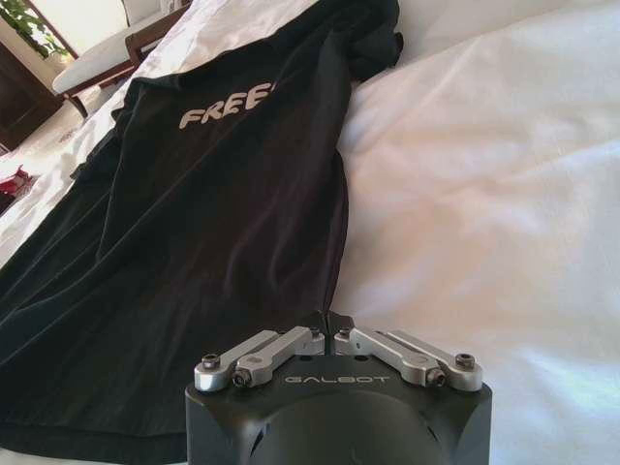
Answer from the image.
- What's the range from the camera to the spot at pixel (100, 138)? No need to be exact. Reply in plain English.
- Depth: 726 mm.
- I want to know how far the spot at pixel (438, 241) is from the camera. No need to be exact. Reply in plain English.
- It's about 246 mm away.
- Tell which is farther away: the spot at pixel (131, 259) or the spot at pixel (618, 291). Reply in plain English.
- The spot at pixel (131, 259).
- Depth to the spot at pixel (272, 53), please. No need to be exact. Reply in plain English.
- 571 mm, roughly.
